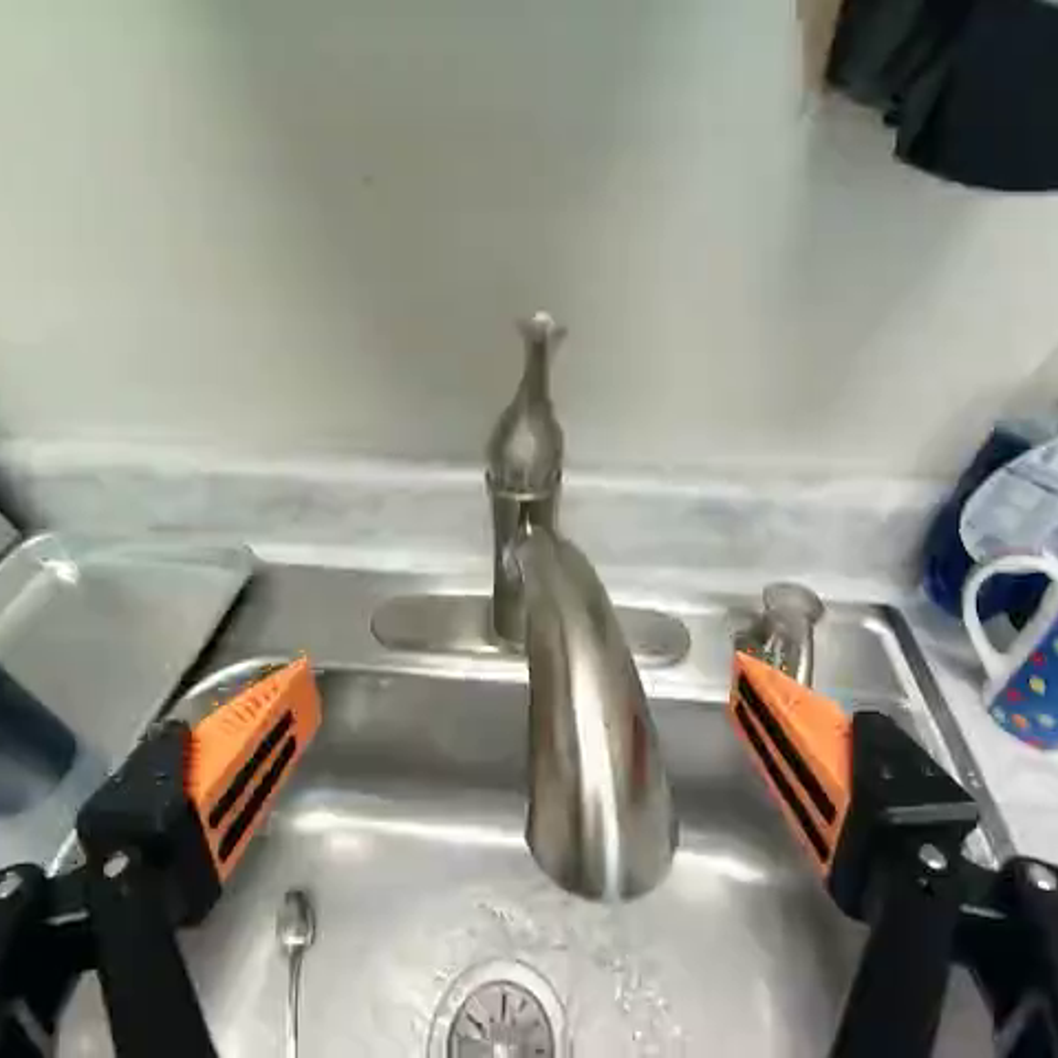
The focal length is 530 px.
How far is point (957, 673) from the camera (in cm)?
40.6
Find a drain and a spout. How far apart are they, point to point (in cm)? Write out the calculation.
Drain: pixel (497, 1012), depth ≈ 43.4 cm
Spout: pixel (600, 832), depth ≈ 15.9 cm
Gap across the image ≈ 30.3 cm
Depth gap = 43.4 - 15.9 = 27.5 cm
Straight-line distance = sqrt(gap across the image^2 + depth gap^2) = sqrt(30.3^2 + 27.5^2) = 40.9 cm
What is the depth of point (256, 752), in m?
0.140
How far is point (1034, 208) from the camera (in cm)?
29.3
